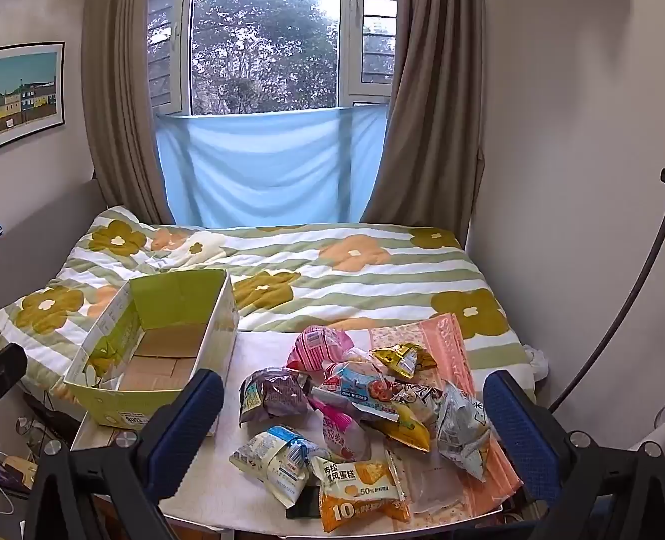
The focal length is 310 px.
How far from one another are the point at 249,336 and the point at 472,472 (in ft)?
1.586

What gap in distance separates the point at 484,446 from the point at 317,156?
1.651 metres

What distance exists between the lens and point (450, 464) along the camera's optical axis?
1.053 feet

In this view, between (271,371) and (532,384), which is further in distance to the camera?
(532,384)

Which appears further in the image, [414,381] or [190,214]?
[190,214]

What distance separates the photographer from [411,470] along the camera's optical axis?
1.079 feet

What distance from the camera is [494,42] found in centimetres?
108.5

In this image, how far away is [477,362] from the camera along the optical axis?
28.84 inches

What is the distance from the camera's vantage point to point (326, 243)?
1361 millimetres

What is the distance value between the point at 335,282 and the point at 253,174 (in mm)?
975

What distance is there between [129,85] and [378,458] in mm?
1990

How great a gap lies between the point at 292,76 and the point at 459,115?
0.939 metres

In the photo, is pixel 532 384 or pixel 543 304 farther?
pixel 543 304

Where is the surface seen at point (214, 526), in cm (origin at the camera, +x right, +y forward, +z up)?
(-16.1, 27.1, -32.6)

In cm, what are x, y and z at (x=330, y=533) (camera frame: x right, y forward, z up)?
(-0.8, 27.0, -31.6)

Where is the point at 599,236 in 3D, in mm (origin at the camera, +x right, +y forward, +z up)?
(749, 626, 107)

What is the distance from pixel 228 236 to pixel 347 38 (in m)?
1.277

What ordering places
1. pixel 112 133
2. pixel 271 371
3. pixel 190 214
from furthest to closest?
pixel 190 214 > pixel 112 133 > pixel 271 371

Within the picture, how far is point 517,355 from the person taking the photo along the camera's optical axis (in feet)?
2.352

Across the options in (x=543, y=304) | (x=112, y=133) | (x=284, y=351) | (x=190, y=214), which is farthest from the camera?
(x=190, y=214)

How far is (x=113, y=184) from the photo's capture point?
1.491 meters

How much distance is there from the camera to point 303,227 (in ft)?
4.895

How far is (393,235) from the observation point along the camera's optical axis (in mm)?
1424
